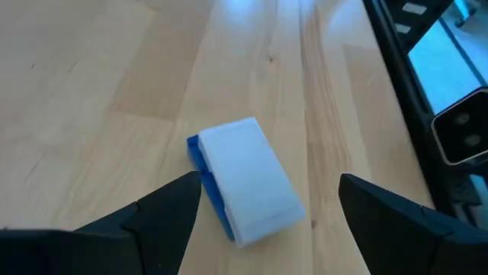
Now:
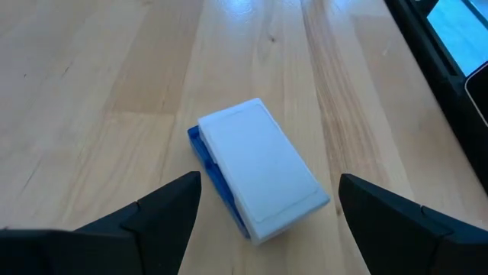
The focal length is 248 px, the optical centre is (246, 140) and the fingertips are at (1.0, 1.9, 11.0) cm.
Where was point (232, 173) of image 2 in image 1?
[225, 183]
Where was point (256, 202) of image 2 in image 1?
[244, 209]
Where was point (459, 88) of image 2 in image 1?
[427, 124]
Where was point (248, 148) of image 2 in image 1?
[241, 162]
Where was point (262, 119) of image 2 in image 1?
[255, 138]
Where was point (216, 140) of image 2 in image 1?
[213, 152]
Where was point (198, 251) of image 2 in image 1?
[188, 249]
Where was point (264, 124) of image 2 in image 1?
[256, 143]
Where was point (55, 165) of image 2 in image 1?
[57, 159]
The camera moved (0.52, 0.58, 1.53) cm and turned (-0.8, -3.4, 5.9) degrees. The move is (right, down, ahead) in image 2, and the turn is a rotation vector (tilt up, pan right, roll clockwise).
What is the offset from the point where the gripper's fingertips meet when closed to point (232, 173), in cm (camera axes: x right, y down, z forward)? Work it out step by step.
In image 1: (225, 183)
Lens distortion: small
With the camera's turn undone = (225, 183) rotated by (0.8, 3.4, -5.9) degrees = (244, 180)
Disparity in x = 244 - 232 = 12 px
Pixels from centre = 244 - 246 = -2 px
Depth = (focal length * move right - pixels from centre * move ahead) / disparity = (248 * 0.52 - (-2) * 1.53) / 12 = (128.96 - (-3.06)) / 12 = 132.02 / 12 = 11.0 cm
Right of the camera = (x - centre x) * depth / focal length = (232 - 246) * 11.0 / 248 = -0.6 cm
Down from the camera = (y - centre y) * depth / focal length = (173 - 140) * 11.0 / 248 = 1.5 cm
From the fingertips = (right, down, depth) - fingertips = (-0.6, 1.5, 11.0) - (1.0, 1.9, 11.0) = (-1.6, -0.4, 0.0) cm
Between the fingers? yes
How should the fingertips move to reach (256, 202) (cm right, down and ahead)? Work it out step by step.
In image 1: (244, 209)
Lens distortion: small
With the camera's turn undone = (244, 209) rotated by (0.8, 3.4, -5.9) degrees = (266, 205)
Disparity in x = 266 - 256 = 10 px
Pixels from centre = 266 - 246 = 20 px
Depth = (focal length * move right - pixels from centre * move ahead) / disparity = (248 * 0.52 - 20 * 1.53) / 10 = (128.96 - 30.6) / 10 = 98.36 / 10 = 9.8 cm
Right of the camera = (x - centre x) * depth / focal length = (256 - 246) * 9.8 / 248 = 0.4 cm
Down from the camera = (y - centre y) * depth / focal length = (202 - 140) * 9.8 / 248 = 2.5 cm
From the fingertips = (right, down, depth) - fingertips = (0.4, 2.5, 9.8) - (1.0, 1.9, 11.0) = (-0.6, 0.6, -1.2) cm
Between the fingers? yes
